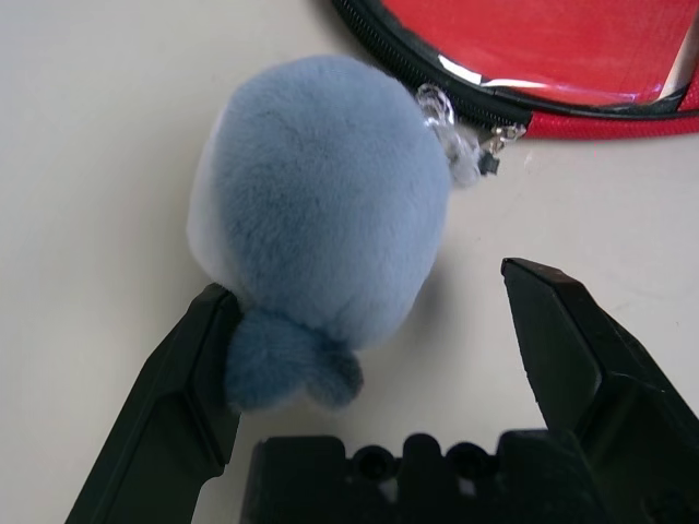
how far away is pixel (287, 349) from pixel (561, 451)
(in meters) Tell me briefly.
A straight line from pixel (561, 451) to pixel (287, 349) would be 0.055 meters long.

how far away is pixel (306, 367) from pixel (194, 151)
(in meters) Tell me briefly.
A straight line from pixel (194, 151) to pixel (306, 367) would be 0.101 meters long.

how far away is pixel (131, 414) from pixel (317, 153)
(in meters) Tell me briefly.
A straight line from pixel (317, 153) to pixel (131, 414) would be 0.063 meters long.

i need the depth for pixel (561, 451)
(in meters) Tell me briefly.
Along the camera's viewing axis, pixel (561, 451) is 0.061 meters out.

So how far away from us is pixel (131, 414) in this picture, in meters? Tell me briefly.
In this image, the depth of pixel (131, 414) is roughly 0.071 meters.

